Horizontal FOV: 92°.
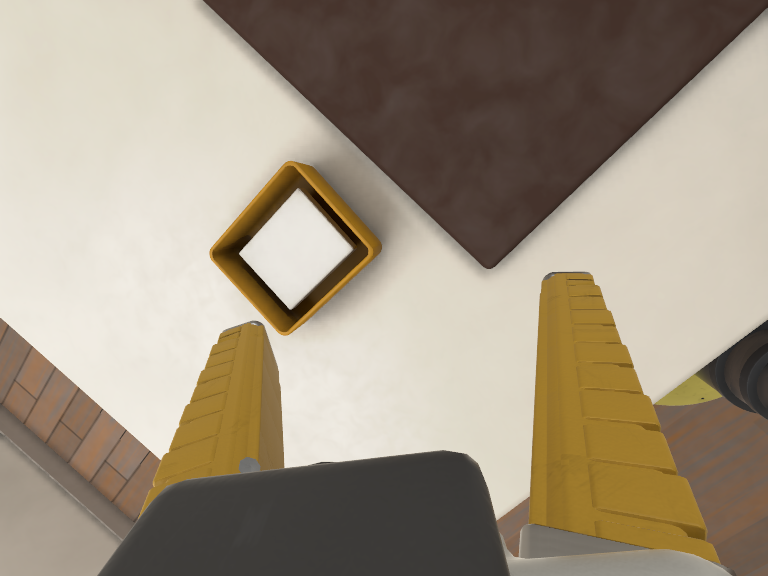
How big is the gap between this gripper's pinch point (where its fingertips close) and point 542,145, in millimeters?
309

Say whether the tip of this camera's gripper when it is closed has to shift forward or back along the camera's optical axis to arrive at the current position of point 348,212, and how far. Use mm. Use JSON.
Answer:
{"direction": "forward", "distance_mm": 255}

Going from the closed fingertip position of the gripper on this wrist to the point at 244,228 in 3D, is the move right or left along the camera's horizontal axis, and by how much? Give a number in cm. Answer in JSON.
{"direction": "left", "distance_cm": 18.0}

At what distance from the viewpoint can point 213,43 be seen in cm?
44.2

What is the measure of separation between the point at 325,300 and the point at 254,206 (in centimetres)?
13.5

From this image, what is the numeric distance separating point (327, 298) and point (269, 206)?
14.0cm

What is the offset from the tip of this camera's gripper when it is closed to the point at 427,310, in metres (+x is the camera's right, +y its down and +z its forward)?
(0.046, 0.011, 0.293)

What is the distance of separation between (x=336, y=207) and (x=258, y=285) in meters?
0.158

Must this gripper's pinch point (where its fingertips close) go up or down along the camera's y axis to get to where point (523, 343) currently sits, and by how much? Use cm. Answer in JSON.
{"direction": "down", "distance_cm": 5.0}

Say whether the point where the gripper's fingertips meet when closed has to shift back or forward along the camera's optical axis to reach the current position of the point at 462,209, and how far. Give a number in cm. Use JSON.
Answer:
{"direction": "forward", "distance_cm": 24.1}

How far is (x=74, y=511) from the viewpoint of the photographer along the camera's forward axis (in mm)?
1649

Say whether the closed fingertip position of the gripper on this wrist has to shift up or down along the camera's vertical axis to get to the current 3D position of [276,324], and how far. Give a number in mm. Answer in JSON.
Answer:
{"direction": "down", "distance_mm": 27}

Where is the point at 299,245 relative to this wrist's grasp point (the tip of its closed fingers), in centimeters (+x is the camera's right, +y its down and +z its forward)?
(-10.8, -6.7, 26.9)

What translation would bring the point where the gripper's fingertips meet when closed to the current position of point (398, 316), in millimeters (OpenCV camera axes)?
(10, 19, 302)

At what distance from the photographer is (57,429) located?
1.713m

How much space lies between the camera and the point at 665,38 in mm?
341

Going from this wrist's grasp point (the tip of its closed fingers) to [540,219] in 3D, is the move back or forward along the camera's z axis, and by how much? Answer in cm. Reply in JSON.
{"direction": "forward", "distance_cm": 22.9}

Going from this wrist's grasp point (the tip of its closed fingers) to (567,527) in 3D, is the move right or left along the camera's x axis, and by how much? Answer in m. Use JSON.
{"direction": "right", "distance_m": 0.020}

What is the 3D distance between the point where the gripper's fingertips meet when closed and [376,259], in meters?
0.297

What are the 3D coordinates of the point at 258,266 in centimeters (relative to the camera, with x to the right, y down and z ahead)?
(-15.4, -2.6, 45.4)
